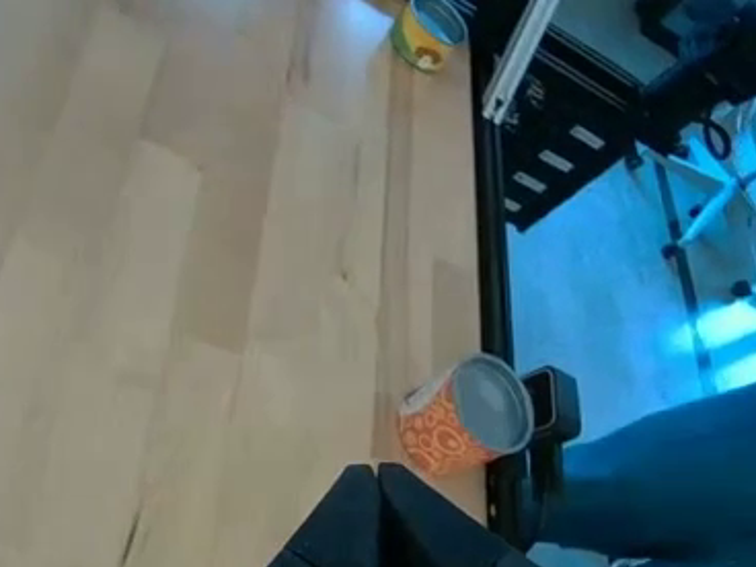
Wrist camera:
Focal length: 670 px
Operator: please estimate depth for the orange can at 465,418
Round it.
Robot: About 40 cm from the camera.
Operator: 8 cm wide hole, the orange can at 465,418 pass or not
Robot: Yes.
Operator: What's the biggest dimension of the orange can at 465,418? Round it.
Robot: Maybe 9 cm.
